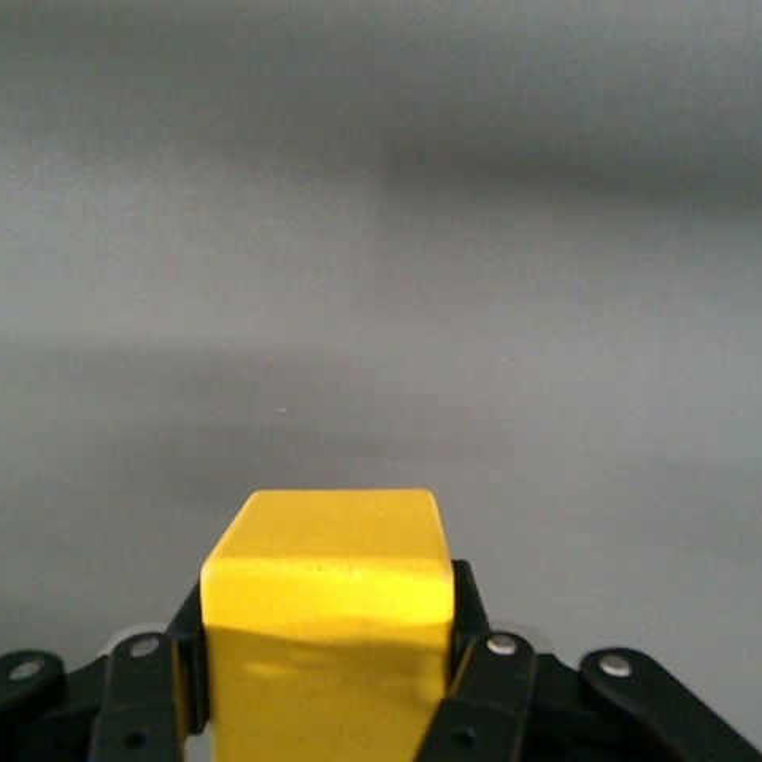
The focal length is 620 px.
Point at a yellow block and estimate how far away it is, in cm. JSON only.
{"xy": [327, 586], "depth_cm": 11.9}
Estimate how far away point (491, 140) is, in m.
0.365
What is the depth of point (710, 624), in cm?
41.2
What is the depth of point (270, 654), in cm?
12.1
